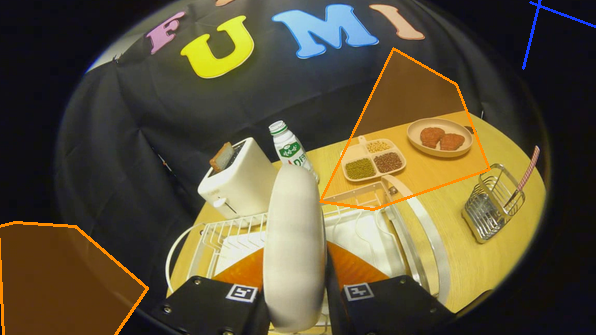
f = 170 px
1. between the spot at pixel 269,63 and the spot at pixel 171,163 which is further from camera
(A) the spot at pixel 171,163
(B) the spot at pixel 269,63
A
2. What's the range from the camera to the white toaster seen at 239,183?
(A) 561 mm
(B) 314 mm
B
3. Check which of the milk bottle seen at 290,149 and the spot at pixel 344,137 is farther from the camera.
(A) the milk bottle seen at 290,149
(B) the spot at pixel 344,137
B
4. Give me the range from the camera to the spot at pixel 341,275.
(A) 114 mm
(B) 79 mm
B
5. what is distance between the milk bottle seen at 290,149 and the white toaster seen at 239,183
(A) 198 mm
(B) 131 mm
B
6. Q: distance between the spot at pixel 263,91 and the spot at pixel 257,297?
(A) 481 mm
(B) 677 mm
B
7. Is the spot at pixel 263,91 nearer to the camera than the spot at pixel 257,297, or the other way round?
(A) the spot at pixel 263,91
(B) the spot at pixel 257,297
B
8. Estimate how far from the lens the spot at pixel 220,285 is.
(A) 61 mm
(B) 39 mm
A
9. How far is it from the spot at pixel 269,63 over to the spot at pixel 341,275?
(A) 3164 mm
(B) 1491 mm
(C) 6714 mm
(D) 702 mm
D
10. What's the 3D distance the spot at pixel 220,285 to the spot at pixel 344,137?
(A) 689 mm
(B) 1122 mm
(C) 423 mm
A
